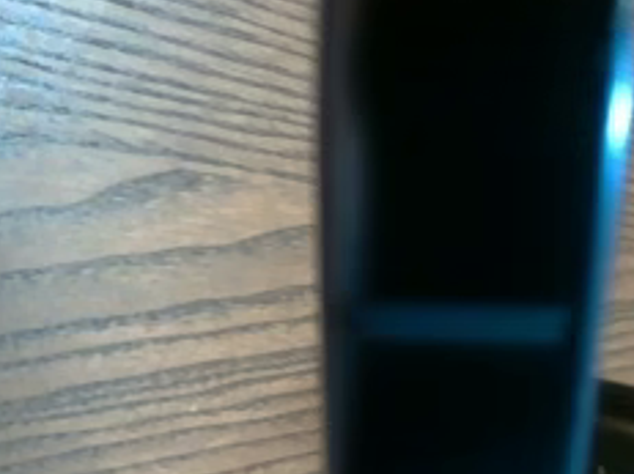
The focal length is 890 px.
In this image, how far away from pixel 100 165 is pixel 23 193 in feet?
0.062

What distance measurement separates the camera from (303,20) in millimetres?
244

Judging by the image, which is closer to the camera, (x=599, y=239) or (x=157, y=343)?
(x=599, y=239)

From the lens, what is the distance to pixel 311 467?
10.99 inches

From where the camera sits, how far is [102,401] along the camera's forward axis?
232mm

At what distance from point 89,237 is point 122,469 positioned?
65mm

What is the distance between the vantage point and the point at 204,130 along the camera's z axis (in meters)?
0.233

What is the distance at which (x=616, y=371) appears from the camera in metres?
0.370

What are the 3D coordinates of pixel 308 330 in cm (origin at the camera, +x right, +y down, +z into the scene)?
(-0.2, 2.8, 26.7)

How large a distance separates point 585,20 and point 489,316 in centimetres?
1.5

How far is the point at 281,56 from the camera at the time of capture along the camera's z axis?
9.52 inches

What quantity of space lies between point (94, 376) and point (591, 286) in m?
0.200

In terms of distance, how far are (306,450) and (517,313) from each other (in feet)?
0.789

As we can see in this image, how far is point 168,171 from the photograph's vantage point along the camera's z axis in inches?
9.05

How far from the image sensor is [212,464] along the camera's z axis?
0.257m

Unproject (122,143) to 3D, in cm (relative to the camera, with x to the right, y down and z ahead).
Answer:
(-4.6, -2.2, 22.1)

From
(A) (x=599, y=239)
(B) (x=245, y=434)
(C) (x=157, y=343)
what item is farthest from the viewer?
(B) (x=245, y=434)

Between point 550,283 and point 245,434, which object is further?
point 245,434

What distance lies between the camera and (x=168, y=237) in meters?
0.234

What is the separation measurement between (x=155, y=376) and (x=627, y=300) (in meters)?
0.213

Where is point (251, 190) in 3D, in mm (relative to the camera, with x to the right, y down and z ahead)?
(-17, -12, 245)

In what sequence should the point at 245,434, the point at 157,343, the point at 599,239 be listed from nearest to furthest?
the point at 599,239
the point at 157,343
the point at 245,434
